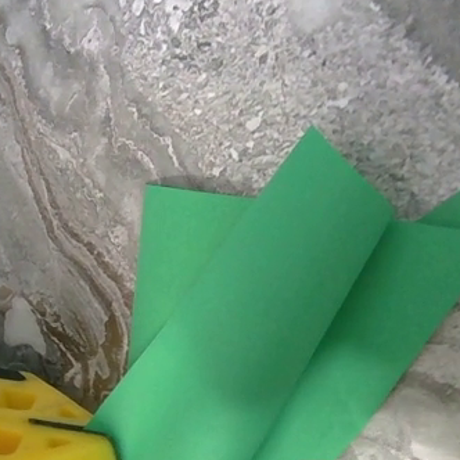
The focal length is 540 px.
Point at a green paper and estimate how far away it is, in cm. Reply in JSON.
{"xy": [244, 279], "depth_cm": 11.1}
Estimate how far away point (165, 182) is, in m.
0.136
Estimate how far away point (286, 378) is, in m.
0.109
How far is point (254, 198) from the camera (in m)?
0.119
